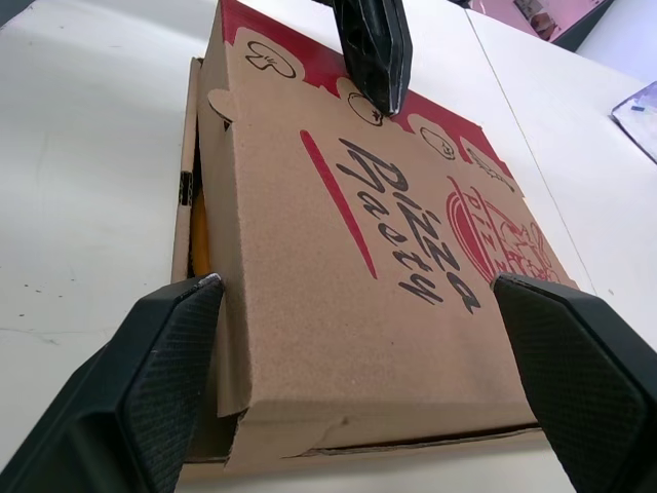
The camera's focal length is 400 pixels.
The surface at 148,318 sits seven centimetres from the camera.
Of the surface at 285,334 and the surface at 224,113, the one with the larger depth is the surface at 224,113.
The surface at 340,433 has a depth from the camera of ten centimetres.
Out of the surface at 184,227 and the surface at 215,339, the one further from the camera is the surface at 184,227.
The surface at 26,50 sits twenty-three centimetres from the camera.
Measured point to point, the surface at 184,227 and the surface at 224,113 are four centimetres apart.
